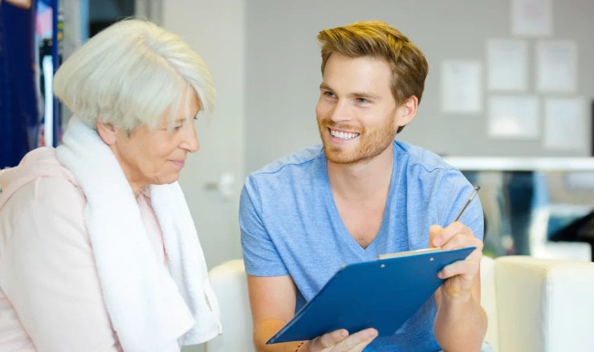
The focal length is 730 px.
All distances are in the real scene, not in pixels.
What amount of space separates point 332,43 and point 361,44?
0.08 m

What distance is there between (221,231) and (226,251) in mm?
120

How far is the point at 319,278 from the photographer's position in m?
1.71

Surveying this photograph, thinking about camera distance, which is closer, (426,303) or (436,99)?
(426,303)

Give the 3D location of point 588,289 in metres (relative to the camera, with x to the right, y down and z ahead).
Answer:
(0.66, 0.26, 1.65)

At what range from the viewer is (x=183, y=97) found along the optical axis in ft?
4.24

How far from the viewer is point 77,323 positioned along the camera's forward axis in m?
1.18

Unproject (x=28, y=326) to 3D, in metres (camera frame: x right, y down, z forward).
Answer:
(-0.44, 0.25, 1.19)

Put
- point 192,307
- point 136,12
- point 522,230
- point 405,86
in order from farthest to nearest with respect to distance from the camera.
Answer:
point 136,12 → point 522,230 → point 405,86 → point 192,307

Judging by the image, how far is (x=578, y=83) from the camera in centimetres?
433

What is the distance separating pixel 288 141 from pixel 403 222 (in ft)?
8.17

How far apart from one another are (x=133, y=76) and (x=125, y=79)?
14 mm

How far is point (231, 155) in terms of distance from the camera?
157 inches

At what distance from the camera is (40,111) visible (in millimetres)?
2143

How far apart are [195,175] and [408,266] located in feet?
9.25

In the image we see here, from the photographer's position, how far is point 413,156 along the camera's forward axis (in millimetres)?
1853

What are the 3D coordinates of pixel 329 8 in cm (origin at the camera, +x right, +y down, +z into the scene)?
(19, -97, 421)

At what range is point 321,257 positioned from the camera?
1.72 meters

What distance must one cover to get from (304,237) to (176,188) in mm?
360

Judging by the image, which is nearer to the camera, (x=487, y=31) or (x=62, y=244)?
(x=62, y=244)

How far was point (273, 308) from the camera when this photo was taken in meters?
1.69

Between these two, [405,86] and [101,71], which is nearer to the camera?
[101,71]

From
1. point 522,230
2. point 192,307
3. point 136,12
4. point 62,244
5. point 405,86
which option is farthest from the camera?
point 136,12
